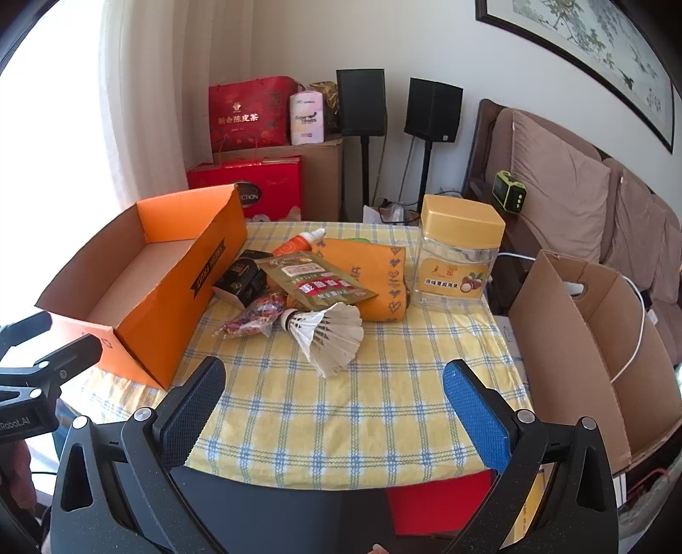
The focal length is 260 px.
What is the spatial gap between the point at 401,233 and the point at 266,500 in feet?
1.360

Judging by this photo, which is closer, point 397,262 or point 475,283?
point 475,283

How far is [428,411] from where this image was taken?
0.197 meters

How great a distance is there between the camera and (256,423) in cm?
18.8

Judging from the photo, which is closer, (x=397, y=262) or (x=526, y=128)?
(x=397, y=262)

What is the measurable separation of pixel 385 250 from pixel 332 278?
9.2 cm

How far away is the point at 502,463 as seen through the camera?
0.050 metres

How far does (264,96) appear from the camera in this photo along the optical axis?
0.533m

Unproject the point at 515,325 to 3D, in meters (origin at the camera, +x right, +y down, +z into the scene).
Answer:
(0.299, 0.071, 0.356)

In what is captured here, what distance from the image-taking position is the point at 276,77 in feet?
1.671

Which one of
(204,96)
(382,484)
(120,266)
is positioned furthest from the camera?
(204,96)

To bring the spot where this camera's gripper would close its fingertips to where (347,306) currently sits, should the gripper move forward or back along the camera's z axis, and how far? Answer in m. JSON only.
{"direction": "forward", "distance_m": 0.090}

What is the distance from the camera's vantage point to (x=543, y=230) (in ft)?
2.074

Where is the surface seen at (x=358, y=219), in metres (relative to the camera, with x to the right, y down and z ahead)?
(0.095, -0.258, 1.041)

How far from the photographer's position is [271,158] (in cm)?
61.5

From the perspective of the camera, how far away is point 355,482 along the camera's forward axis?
155mm

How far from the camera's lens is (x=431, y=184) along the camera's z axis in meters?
0.994

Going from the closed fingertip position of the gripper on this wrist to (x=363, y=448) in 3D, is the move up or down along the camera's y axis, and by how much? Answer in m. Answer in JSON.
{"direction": "down", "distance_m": 0.092}

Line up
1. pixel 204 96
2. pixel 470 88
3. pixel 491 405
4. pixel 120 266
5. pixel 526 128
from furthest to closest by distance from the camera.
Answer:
pixel 470 88, pixel 526 128, pixel 204 96, pixel 120 266, pixel 491 405

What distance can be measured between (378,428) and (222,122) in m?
0.751

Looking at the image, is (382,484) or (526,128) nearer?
(382,484)

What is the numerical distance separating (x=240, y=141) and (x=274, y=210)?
0.224 metres

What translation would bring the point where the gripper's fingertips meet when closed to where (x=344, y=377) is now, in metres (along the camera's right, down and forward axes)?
(0.007, 0.050, 0.099)

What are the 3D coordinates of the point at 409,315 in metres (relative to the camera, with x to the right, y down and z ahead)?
(0.085, 0.037, 0.290)

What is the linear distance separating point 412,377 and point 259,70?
3.631 ft

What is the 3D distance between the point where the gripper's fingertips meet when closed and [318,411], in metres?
0.102

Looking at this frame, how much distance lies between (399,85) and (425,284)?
888 millimetres
